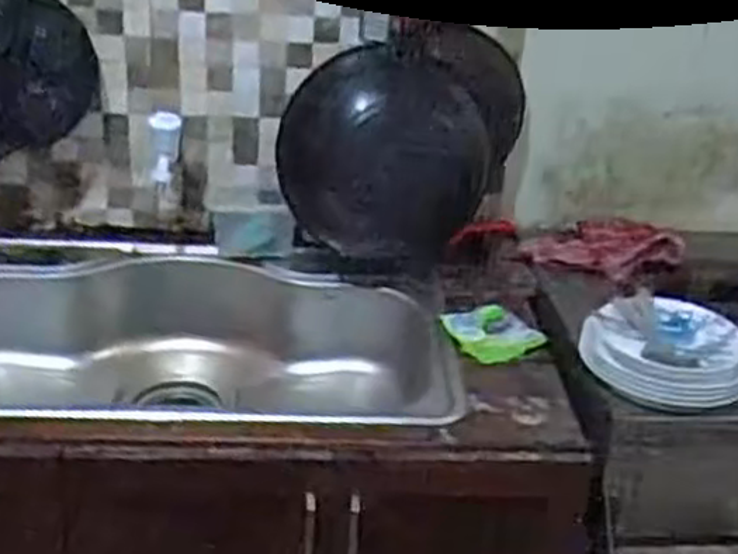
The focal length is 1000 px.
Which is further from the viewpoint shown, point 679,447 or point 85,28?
point 85,28

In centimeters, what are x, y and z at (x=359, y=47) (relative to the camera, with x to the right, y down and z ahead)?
(-1.6, -36.9, 159.9)

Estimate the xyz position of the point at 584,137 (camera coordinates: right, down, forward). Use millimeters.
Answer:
(369, -240, 1712)

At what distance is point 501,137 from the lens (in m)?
1.660

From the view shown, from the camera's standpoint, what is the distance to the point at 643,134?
1.716 m

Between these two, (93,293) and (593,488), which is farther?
(93,293)

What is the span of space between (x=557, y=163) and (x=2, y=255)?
37.25 inches

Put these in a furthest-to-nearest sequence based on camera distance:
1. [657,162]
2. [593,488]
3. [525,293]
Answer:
[657,162] → [525,293] → [593,488]

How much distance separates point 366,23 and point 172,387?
682mm

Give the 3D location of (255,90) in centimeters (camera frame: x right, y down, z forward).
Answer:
(-18.9, -30.8, 165.0)

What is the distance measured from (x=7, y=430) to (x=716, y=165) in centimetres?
122.2

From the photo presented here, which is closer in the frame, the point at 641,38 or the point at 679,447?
the point at 679,447

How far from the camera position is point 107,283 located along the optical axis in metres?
1.657

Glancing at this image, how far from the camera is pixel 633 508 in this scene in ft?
4.374

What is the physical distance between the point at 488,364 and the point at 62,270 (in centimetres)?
72.3

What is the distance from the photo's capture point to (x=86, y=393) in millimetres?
1666

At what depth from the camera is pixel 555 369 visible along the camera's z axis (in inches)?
55.57

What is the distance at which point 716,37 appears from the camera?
5.430ft

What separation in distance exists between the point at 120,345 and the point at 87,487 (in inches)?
17.83

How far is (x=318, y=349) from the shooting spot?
167.0 centimetres

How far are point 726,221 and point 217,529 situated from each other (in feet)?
3.448

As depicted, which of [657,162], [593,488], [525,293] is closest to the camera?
[593,488]

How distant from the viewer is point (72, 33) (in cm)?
158.7
